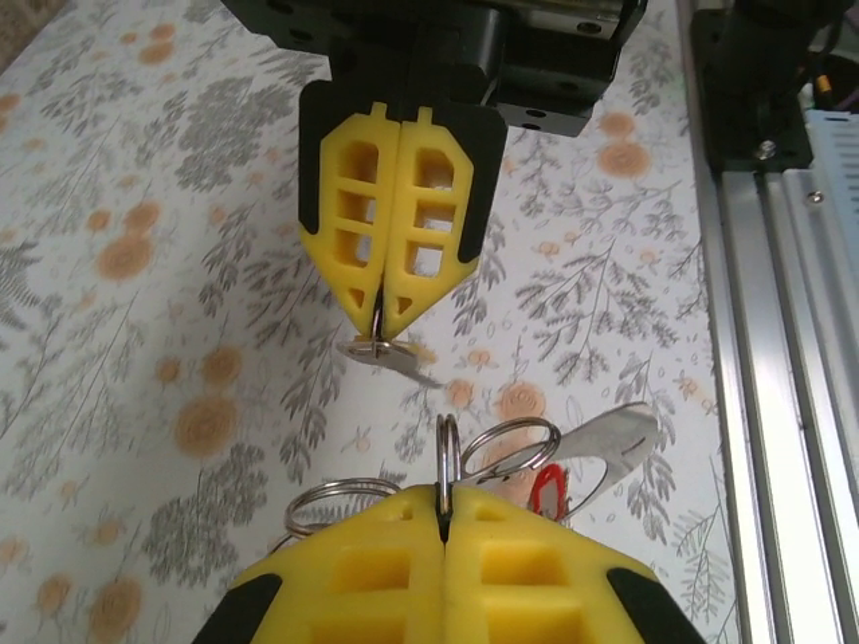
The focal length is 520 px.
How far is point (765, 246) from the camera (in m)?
0.357
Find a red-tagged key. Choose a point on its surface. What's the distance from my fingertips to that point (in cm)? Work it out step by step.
Where the fingertips would meet: at (444, 514), depth ~ 9.4 cm
Red-tagged key: at (546, 502), depth ~ 28.1 cm
Ahead = object depth - fingertip depth = 28.1 - 9.4 = 18.7 cm
Right of the fingertips ~ 5.9 cm
Down from the fingertips ~ 6.2 cm
Total distance = sqrt(ahead**2 + right**2 + down**2) = sqrt(18.7**2 + 5.9**2 + 6.2**2) = 20.6 cm
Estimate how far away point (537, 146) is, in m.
0.425
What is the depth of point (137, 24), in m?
0.591
